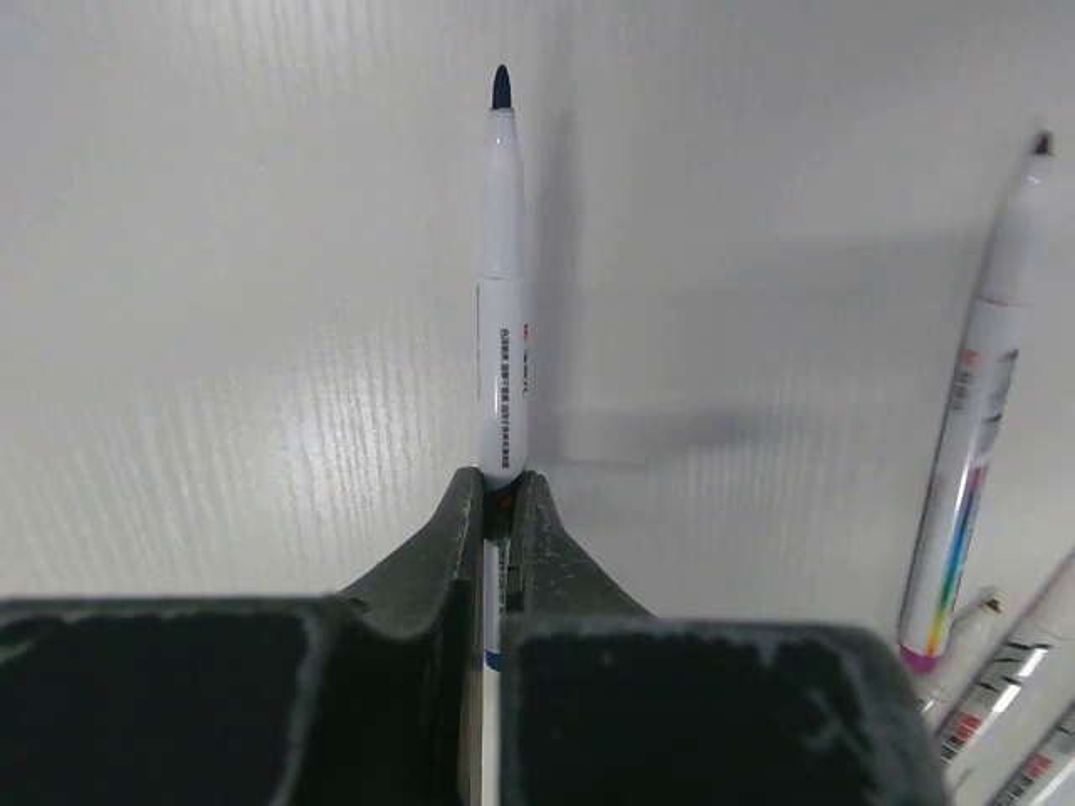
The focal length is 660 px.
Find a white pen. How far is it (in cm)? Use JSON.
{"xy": [976, 398], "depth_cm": 15.1}
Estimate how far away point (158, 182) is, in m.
0.14
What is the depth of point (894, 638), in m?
0.18
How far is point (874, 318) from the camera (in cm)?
14.6
